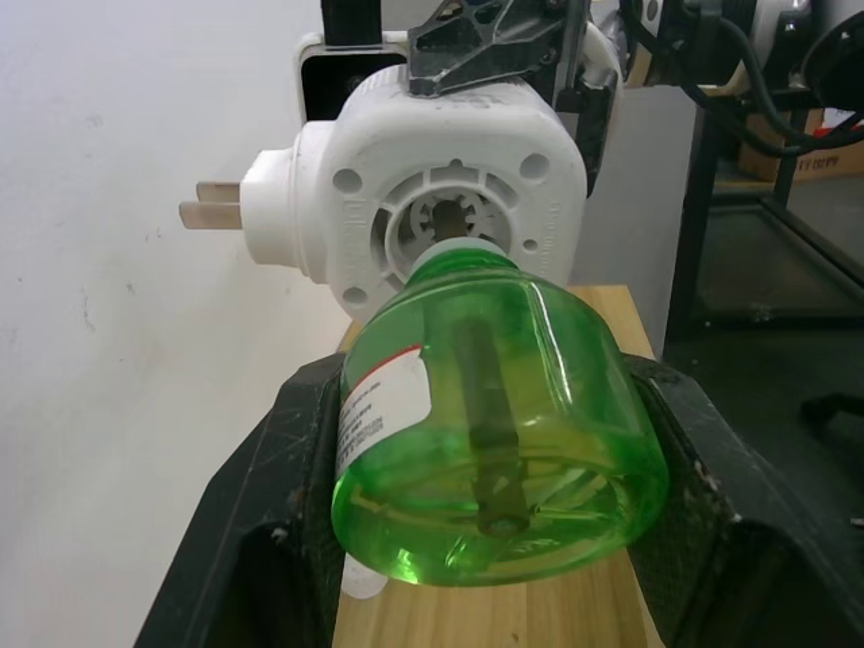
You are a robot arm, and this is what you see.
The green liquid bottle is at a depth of 5.9cm.
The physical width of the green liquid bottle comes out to 3.9cm.
